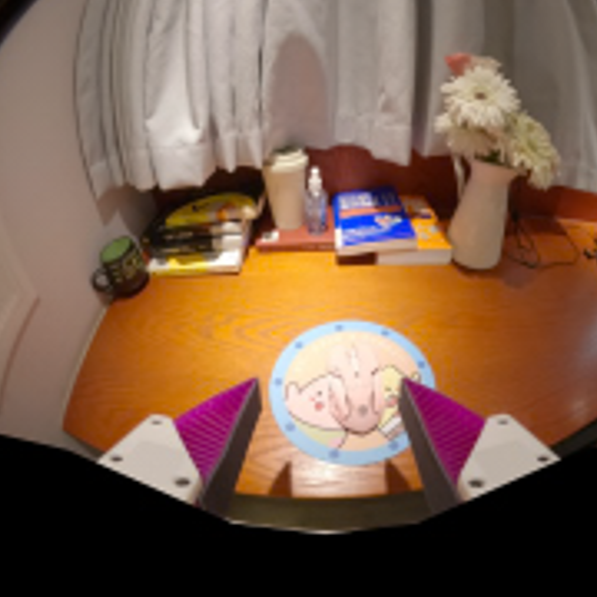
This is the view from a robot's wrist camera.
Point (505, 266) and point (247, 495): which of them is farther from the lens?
Point (505, 266)
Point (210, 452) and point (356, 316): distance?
About 37.9 cm
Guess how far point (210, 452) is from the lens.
About 9.2 cm
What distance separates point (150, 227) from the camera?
About 58.3 cm
